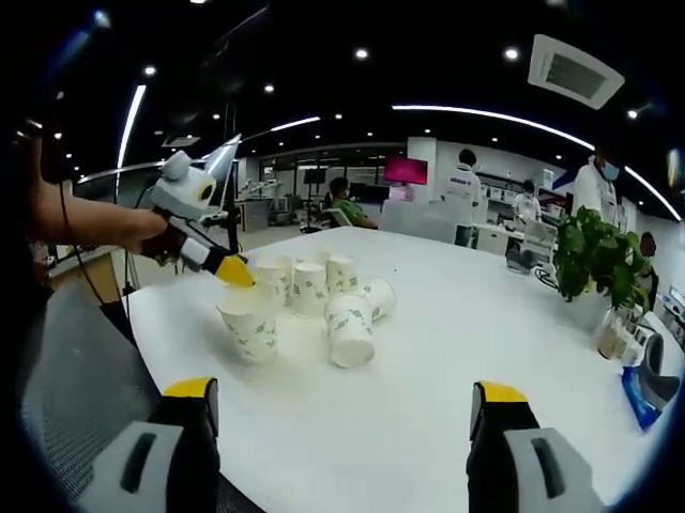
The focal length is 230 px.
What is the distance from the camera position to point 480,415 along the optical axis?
0.07m

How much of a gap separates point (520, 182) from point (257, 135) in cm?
611.9

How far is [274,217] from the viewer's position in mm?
5115

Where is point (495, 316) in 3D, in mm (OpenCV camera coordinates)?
(327, 91, 401)

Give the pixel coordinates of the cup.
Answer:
[249, 329]

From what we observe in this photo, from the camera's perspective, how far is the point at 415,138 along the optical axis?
14.159ft

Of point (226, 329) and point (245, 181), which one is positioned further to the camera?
point (245, 181)

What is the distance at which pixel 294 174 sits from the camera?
526.2 centimetres

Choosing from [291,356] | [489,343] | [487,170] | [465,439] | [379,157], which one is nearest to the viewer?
[465,439]

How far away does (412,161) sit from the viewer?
8.978 feet

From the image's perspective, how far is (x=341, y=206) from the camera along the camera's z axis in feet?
7.08

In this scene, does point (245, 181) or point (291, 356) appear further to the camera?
point (245, 181)

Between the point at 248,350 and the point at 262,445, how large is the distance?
0.12 meters

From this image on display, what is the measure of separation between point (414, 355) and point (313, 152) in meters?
5.89

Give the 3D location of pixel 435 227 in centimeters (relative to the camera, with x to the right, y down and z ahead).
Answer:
(49.1, -25.5, 111.9)

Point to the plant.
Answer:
(590, 257)

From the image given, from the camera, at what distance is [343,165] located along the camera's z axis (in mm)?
5176

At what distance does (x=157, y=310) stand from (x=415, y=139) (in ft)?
18.06

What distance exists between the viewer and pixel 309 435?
7.01 inches
